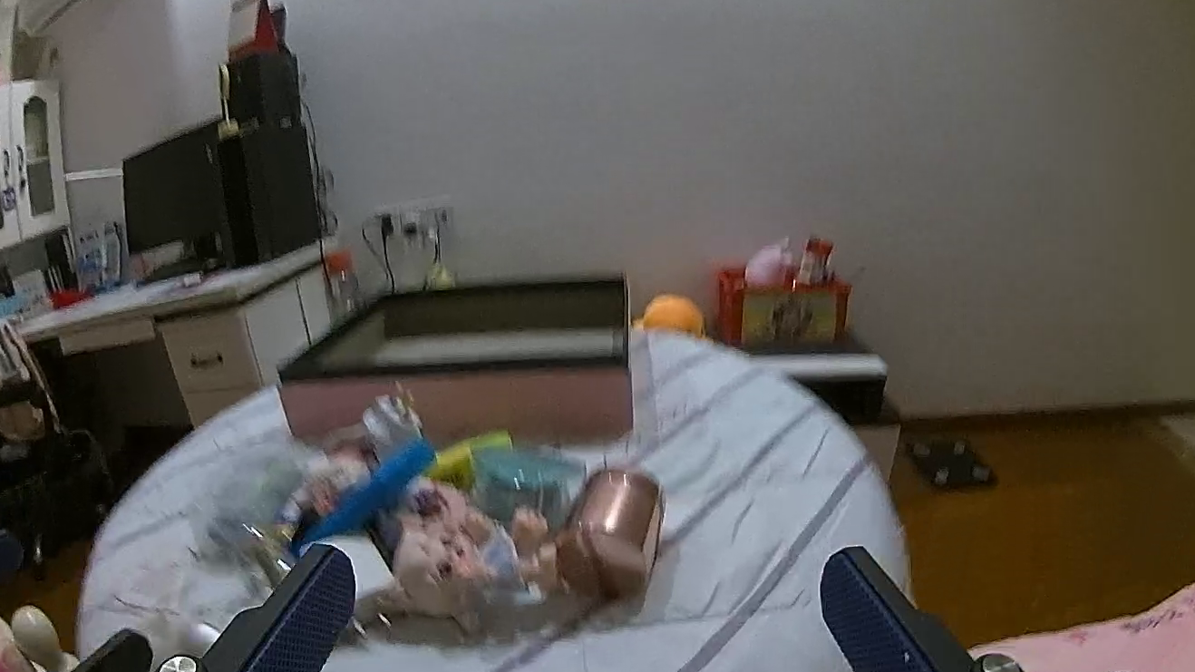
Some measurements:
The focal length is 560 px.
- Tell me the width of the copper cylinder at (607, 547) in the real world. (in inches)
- 1.7in
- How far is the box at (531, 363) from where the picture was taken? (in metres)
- 0.381m
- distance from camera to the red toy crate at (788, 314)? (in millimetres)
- 1319mm
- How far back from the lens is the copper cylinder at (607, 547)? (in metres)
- 0.242m
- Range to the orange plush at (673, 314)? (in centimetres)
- 127.7cm
